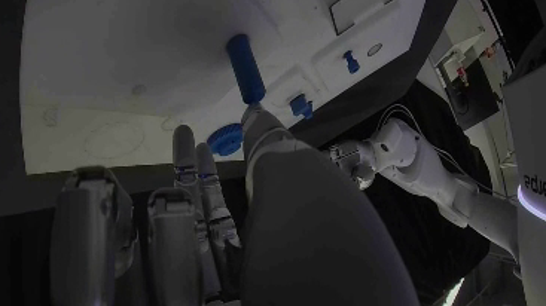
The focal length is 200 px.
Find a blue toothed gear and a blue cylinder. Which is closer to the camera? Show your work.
Blue toothed gear: pixel (226, 140), depth ≈ 26.7 cm
Blue cylinder: pixel (244, 66), depth ≈ 11.5 cm
Comparison: 11.5 < 26.7
Answer: blue cylinder
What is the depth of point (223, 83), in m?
0.154
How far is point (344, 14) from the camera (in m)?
0.122
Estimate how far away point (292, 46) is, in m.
0.170
